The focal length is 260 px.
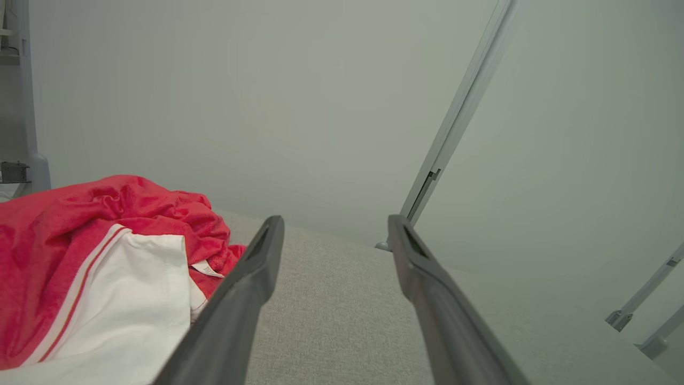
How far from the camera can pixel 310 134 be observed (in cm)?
65.0

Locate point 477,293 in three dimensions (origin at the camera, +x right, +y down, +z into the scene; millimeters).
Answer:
(244, 160, 462)

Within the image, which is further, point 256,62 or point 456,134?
point 456,134

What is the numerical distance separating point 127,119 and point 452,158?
0.82 m

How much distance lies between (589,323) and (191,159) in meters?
0.97

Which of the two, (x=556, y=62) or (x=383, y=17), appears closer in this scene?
(x=383, y=17)

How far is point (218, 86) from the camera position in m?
0.59

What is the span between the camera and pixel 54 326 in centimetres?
17.8

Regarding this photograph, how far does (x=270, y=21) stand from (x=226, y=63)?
0.13 metres

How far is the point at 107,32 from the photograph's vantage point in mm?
523

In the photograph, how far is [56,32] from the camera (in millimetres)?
510

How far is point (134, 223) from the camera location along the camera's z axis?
9.13 inches

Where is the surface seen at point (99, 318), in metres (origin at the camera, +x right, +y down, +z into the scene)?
(-0.179, 0.085, 0.185)

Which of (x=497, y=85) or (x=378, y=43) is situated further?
(x=497, y=85)

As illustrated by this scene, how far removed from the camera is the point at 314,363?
0.24 meters

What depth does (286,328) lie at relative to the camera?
26.2 cm

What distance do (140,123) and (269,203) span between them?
1.160 feet
